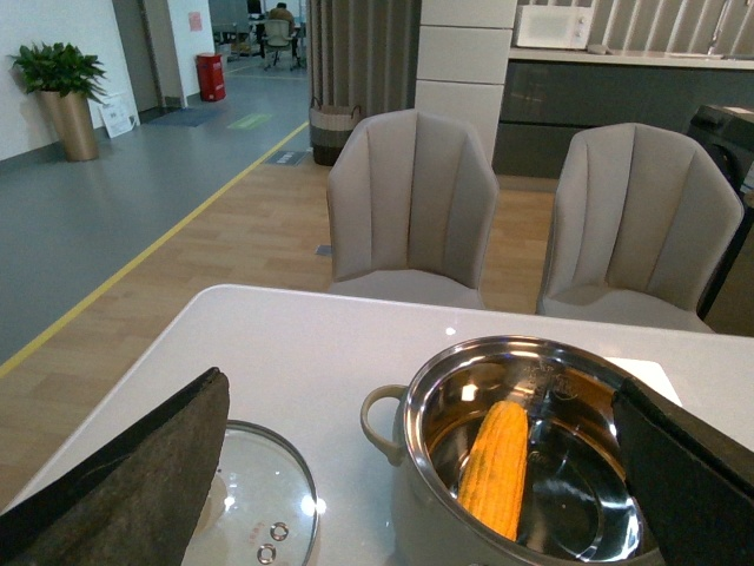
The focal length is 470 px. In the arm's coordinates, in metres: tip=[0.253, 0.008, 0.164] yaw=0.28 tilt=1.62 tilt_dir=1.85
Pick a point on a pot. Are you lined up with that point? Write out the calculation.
Pot: at (412, 519)
Where the gripper would land if lowered vertically: below the image
Error right in the image ≈ 0.028 m
Error up in the image ≈ 0.158 m
Image right, in the arm's axes = (cos(yaw), sin(yaw)) = (cos(0.28), sin(0.28)) = (0.961, 0.276)
Image up, in the arm's axes = (-sin(yaw), cos(yaw)) = (-0.276, 0.961)
Move = error right · image right + error up · image up = 0.028 · (0.961, 0.276) + 0.158 · (-0.276, 0.961) = (-0.017, 0.160) m
Goal = tip + move = (0.253, 0.008) + (-0.017, 0.160) = (0.236, 0.168) m
Distance to move = √((-0.017)² + 0.160²) = 0.161 m
Lined up (within 0.02 m)? 0.161 ≥ 0.02, so no
